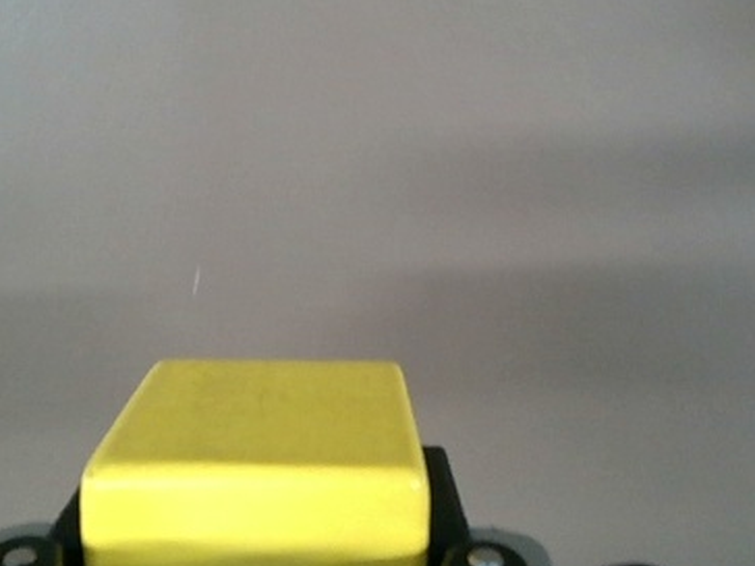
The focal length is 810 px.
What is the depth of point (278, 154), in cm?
33.3
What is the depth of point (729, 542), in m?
0.369
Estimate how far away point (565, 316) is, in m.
0.348
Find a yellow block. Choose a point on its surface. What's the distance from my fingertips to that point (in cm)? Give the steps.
Where the fingertips would meet: at (280, 490), depth ~ 16.4 cm
Yellow block: at (256, 494), depth ~ 12.8 cm
Ahead = object depth - fingertip depth = 12.8 - 16.4 = -3.6 cm
Right of the fingertips ~ -0.1 cm
Down from the fingertips ~ -1.3 cm
Total distance = sqrt(ahead**2 + right**2 + down**2) = sqrt((-3.6)**2 + (-0.1)**2 + (-1.3)**2) = 3.8 cm
